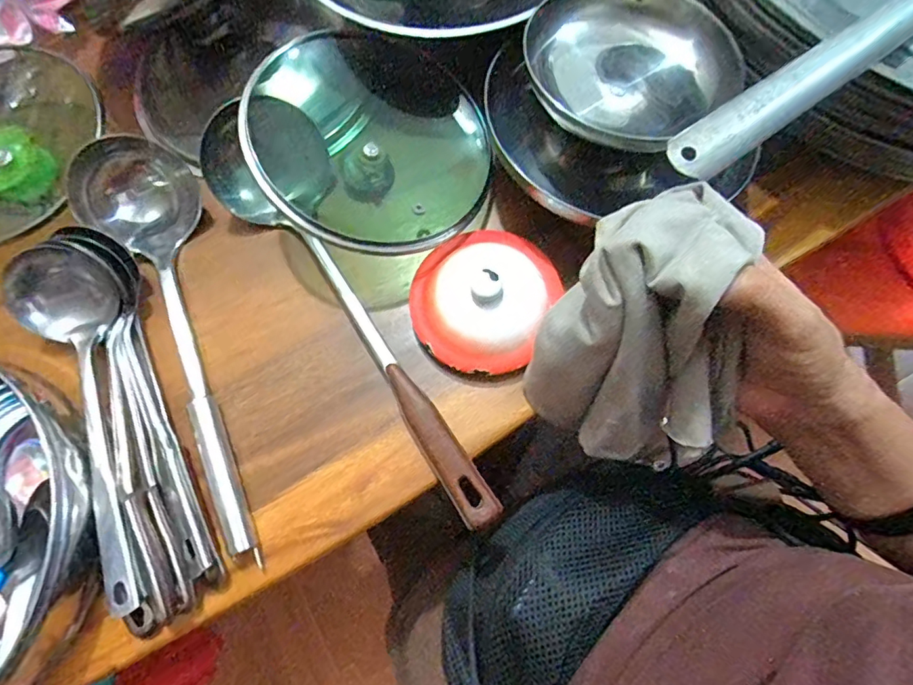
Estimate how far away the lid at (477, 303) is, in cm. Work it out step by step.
Opposite edges: (408, 296), (562, 295)
True span ~ 10.5 cm
Apparent span = sqrt((562 - 408)**2 + (296 - 295)**2) = 154 px
Focal length ~ 520 px
Depth = focal length * true span / apparent span = 520 * 10.5 / 154 = 35.5 cm
